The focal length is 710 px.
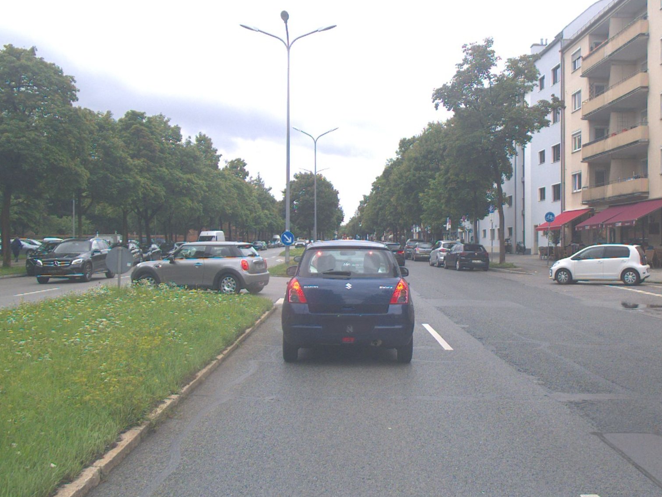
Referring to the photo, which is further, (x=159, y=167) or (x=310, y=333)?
(x=159, y=167)

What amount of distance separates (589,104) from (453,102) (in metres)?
13.1

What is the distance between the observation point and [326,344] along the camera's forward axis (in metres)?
9.19

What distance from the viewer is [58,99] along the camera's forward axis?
121ft

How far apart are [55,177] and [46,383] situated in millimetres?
36738

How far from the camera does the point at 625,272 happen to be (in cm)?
2534

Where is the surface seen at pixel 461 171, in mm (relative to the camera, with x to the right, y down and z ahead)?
(7420, -4181, 39800)

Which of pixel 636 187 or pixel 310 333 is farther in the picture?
pixel 636 187

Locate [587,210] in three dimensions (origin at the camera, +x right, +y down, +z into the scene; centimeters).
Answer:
(1701, -236, 4610)

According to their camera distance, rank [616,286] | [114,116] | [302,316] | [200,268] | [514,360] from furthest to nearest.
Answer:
[114,116], [616,286], [200,268], [514,360], [302,316]

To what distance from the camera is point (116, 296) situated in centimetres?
1506

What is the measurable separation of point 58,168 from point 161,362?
3343 centimetres

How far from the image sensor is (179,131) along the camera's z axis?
62481 millimetres

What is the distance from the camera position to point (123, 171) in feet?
154

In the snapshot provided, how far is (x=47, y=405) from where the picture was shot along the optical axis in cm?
561

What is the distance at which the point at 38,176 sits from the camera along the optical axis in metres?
38.9

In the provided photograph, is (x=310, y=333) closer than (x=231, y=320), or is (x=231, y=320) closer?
(x=310, y=333)

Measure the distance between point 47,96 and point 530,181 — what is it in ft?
133

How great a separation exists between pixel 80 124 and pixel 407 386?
110ft

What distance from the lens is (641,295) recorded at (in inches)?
803

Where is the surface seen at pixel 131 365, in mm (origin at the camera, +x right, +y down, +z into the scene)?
(-1831, 1029, 6658)

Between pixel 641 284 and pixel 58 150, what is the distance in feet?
91.9

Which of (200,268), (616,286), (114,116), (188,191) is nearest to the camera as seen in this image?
(200,268)
